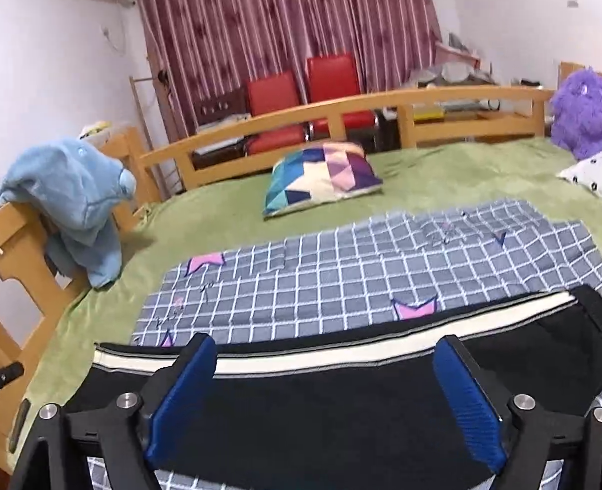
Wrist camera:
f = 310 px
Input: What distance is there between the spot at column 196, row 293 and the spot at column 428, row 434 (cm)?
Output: Approximately 53.0 cm.
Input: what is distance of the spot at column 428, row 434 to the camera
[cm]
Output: Approximately 29.4 cm.
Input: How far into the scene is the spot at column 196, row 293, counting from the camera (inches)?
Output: Approximately 25.5 in.
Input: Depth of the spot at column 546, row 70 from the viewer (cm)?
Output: Approximately 102.4 cm.
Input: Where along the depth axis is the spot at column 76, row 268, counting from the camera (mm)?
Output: Approximately 818 mm.
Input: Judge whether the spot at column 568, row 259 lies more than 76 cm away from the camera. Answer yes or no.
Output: No.
